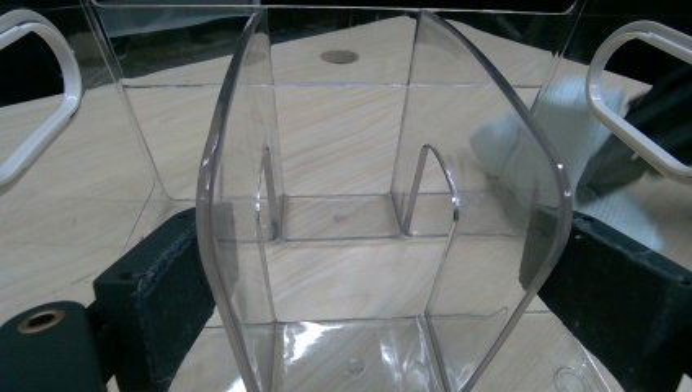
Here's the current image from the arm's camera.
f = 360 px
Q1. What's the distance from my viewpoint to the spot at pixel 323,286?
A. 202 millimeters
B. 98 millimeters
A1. A. 202 millimeters

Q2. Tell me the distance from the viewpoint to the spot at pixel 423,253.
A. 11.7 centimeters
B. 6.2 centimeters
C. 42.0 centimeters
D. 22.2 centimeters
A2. D. 22.2 centimeters

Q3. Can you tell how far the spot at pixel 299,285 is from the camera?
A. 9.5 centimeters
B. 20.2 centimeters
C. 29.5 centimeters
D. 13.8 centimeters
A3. B. 20.2 centimeters

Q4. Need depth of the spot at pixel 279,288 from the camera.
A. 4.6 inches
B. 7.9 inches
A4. B. 7.9 inches

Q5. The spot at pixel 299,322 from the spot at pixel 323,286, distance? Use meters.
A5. 0.025 meters.

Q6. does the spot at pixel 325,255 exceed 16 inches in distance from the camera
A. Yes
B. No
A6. B. No

